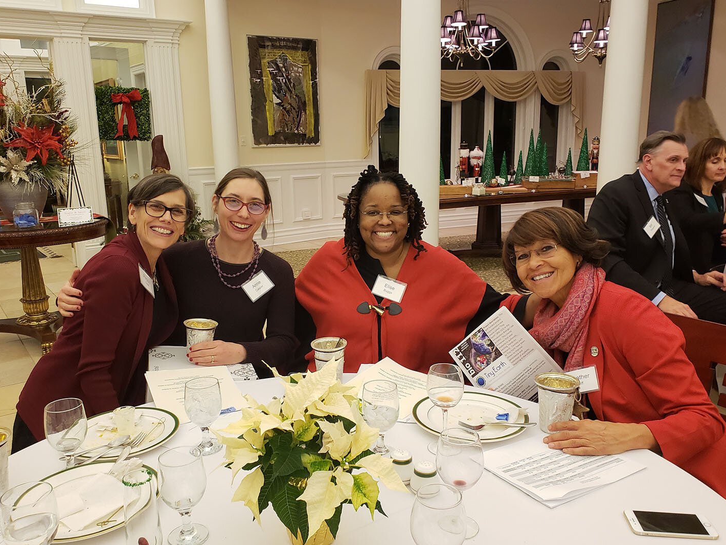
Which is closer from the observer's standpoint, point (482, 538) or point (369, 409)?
point (482, 538)

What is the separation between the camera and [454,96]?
9.21 meters

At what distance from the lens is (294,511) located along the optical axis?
89cm

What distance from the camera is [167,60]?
22.4 ft

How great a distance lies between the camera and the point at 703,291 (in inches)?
137

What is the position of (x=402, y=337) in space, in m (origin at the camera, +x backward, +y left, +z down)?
(-2.19, -0.15, 0.25)

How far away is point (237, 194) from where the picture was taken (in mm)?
2234

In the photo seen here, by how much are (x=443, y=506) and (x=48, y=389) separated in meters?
1.61

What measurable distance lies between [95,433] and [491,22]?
31.9 ft

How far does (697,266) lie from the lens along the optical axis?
4004 mm

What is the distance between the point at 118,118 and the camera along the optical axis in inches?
262

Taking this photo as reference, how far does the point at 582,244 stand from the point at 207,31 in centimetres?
620

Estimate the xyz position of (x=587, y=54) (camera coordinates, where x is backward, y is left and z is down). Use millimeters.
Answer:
(-9034, -3586, -3487)

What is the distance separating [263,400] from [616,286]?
1127 mm

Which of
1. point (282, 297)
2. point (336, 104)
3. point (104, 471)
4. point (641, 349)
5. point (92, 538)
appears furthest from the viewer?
point (336, 104)

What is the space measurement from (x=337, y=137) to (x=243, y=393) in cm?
726

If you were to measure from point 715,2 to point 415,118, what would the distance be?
6572 mm

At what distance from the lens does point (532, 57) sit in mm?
9728

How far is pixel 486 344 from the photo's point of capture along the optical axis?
5.92ft

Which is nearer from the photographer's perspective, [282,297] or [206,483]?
[206,483]

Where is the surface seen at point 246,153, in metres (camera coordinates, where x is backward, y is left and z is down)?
(-7.80, 1.64, -1.67)

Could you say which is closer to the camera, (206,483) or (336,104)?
(206,483)

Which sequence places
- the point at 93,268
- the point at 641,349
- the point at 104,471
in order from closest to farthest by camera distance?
the point at 104,471
the point at 641,349
the point at 93,268
